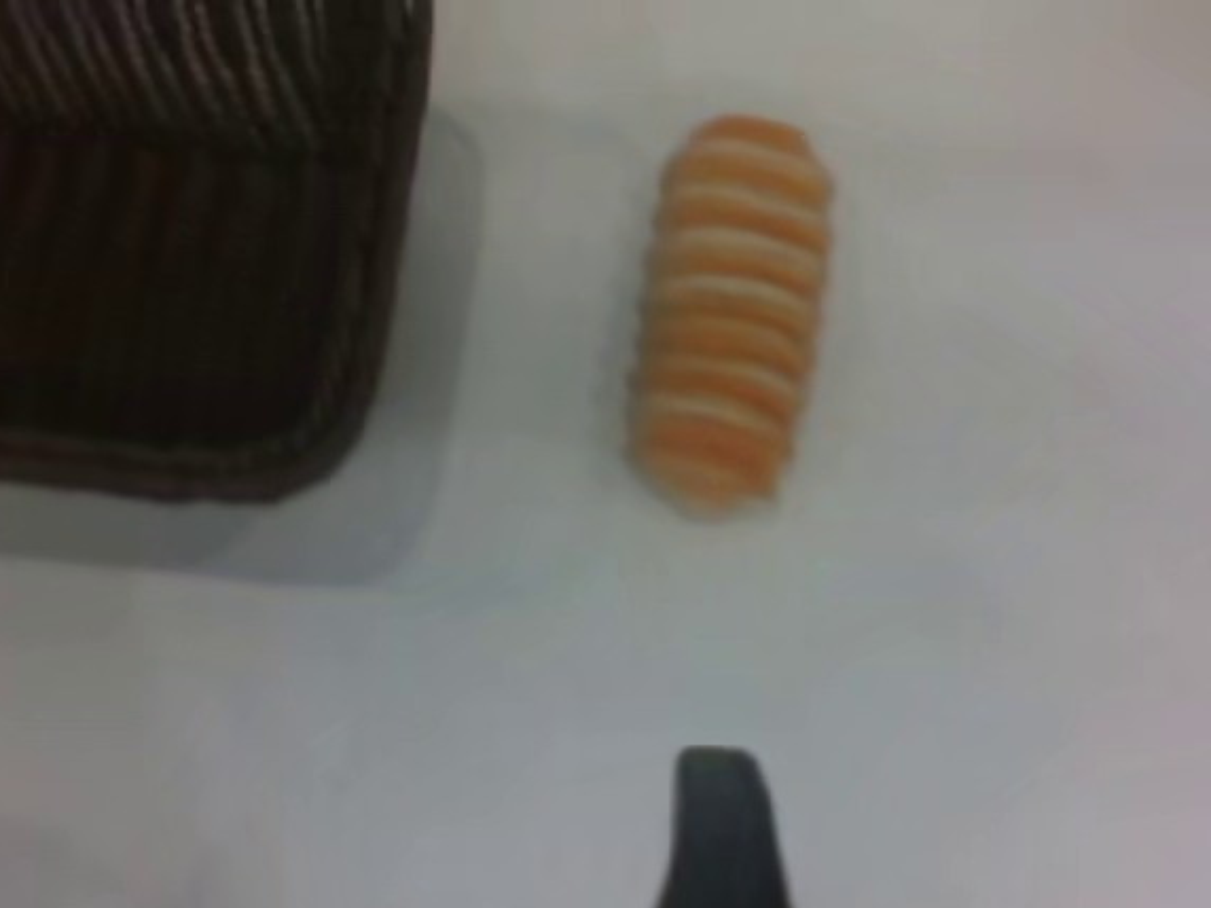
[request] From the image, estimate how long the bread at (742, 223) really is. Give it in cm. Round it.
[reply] 14
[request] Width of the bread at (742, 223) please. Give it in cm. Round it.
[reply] 6
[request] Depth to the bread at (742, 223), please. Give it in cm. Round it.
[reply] 44
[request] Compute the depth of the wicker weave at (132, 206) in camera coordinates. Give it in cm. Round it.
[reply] 51
